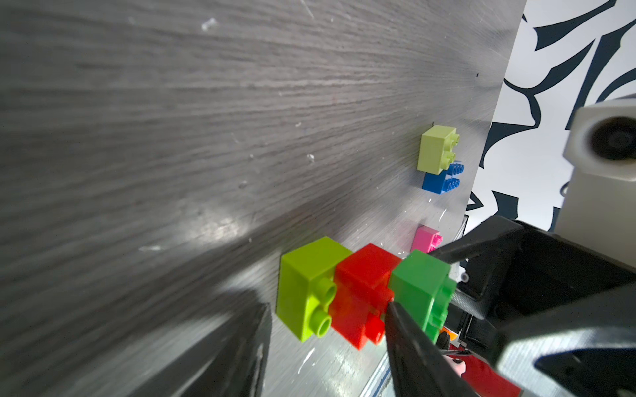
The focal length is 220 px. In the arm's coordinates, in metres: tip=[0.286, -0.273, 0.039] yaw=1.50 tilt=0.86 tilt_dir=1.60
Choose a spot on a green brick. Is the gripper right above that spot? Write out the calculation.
Green brick: at (308, 266)
Where the gripper would land: (323, 316)
Offset right in the image ≈ 0.001 m
Offset up in the image ≈ 0.020 m
Image right, in the arm's axes = (cos(yaw), sin(yaw)) = (cos(1.50), sin(1.50)) = (0.071, 0.997)
Image up, in the arm's axes = (-sin(yaw), cos(yaw)) = (-0.997, 0.071)
Move = offset right × image right + offset up × image up = 0.001 × (0.071, 0.997) + 0.020 × (-0.997, 0.071) = (-0.020, 0.002) m
New position = tip + move = (0.286, -0.273) + (-0.020, 0.002) = (0.266, -0.271) m
Distance to move = √((-0.020)² + 0.002²) = 0.02010 m
Lined up (within 0.02 m)? 0.02010 ≥ 0.02, so no
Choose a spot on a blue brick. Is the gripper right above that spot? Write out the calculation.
Blue brick: at (440, 184)
Where the gripper would land: (323, 316)
Offset right in the image ≈ 0.176 m
Offset up in the image ≈ 0.005 m
Image right, in the arm's axes = (cos(yaw), sin(yaw)) = (cos(1.50), sin(1.50)) = (0.071, 0.997)
Image up, in the arm's axes = (-sin(yaw), cos(yaw)) = (-0.997, 0.071)
Move = offset right × image right + offset up × image up = 0.176 × (0.071, 0.997) + 0.005 × (-0.997, 0.071) = (0.008, 0.176) m
New position = tip + move = (0.286, -0.273) + (0.008, 0.176) = (0.294, -0.097) m
Distance to move = √(0.008² + 0.176²) = 0.176 m
Lined up (within 0.02 m)? 0.176 ≥ 0.02, so no
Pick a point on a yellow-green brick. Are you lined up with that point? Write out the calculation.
Yellow-green brick: at (440, 138)
Where the gripper would land: (323, 316)
Offset right in the image ≈ 0.146 m
Offset up in the image ≈ 0.051 m
Image right, in the arm's axes = (cos(yaw), sin(yaw)) = (cos(1.50), sin(1.50)) = (0.071, 0.997)
Image up, in the arm's axes = (-sin(yaw), cos(yaw)) = (-0.997, 0.071)
Move = offset right × image right + offset up × image up = 0.146 × (0.071, 0.997) + 0.051 × (-0.997, 0.071) = (-0.040, 0.149) m
New position = tip + move = (0.286, -0.273) + (-0.040, 0.149) = (0.246, -0.124) m
Distance to move = √((-0.040)² + 0.149²) = 0.154 m
Lined up (within 0.02 m)? 0.154 ≥ 0.02, so no
